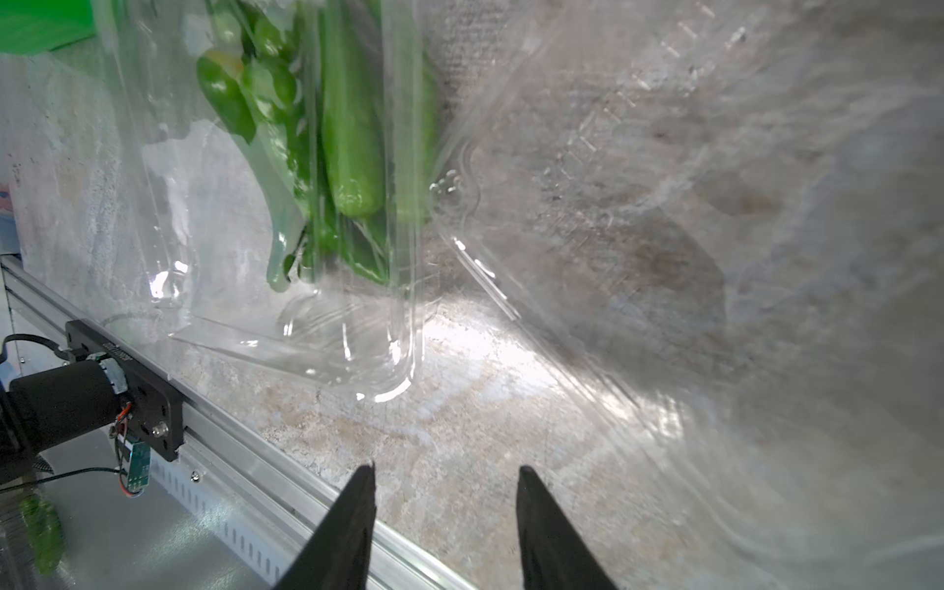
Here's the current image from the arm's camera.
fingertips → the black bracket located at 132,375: 36.8 cm
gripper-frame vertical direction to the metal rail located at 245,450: down
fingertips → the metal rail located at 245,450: 24.7 cm
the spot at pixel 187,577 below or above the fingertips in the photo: below
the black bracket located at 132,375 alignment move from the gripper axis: left 30.1 cm / down 11.3 cm
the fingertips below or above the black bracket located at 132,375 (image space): below
